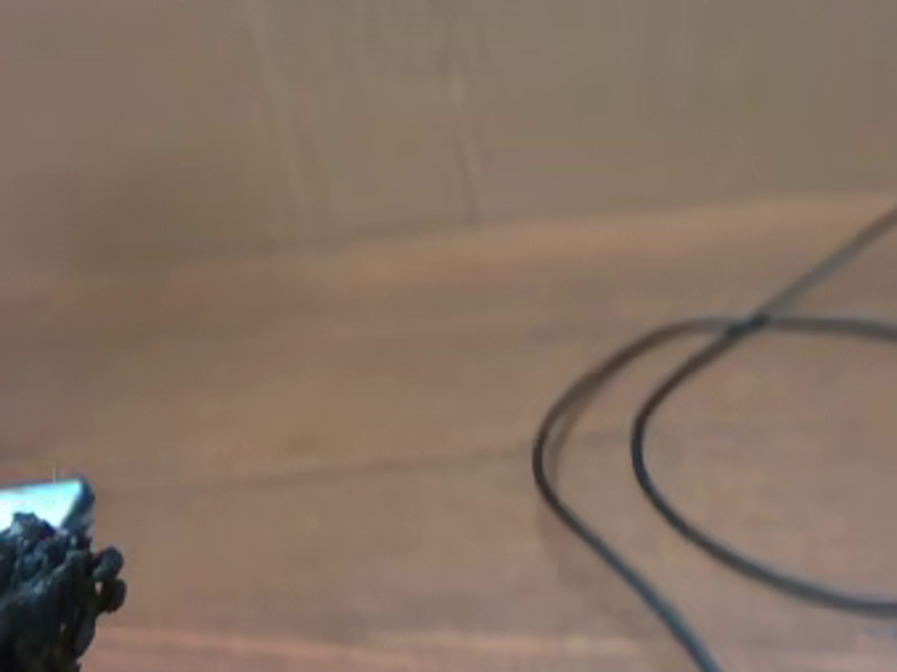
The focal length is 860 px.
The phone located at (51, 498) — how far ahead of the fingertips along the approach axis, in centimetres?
26.0
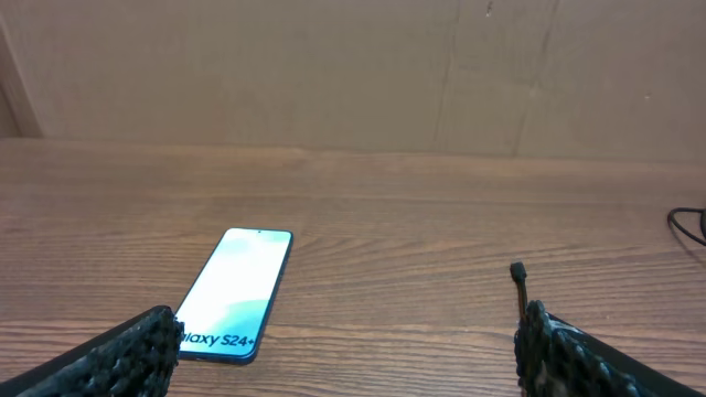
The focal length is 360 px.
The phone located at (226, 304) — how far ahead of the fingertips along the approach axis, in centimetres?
16.2
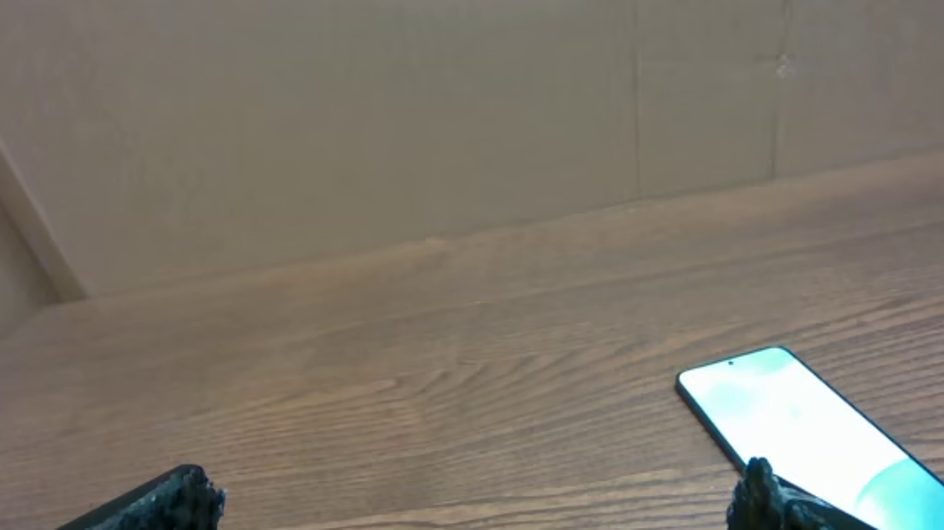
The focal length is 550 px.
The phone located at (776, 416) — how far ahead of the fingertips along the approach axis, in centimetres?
17.1
